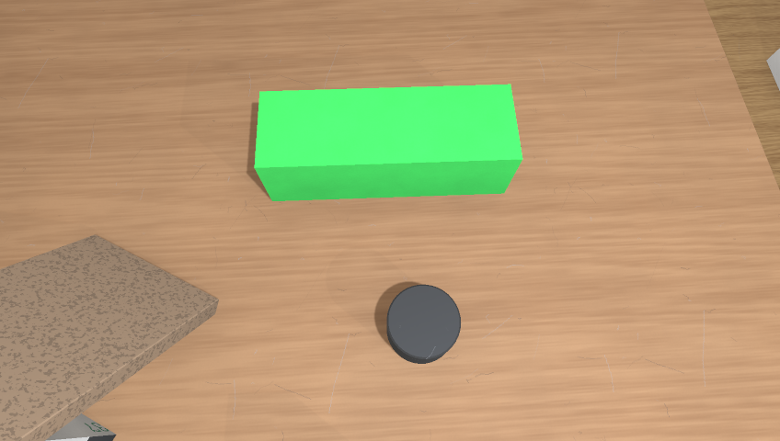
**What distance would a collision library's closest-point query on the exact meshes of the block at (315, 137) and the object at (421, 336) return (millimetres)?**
65 mm

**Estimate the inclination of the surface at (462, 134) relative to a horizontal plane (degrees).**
0°

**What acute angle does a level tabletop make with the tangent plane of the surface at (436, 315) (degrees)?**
0°

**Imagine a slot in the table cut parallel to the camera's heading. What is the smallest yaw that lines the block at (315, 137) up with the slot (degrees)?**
86°

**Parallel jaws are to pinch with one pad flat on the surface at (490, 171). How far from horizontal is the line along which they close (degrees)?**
0°

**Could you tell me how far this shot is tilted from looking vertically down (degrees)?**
22°

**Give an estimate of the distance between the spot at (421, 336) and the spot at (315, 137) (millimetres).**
126 mm

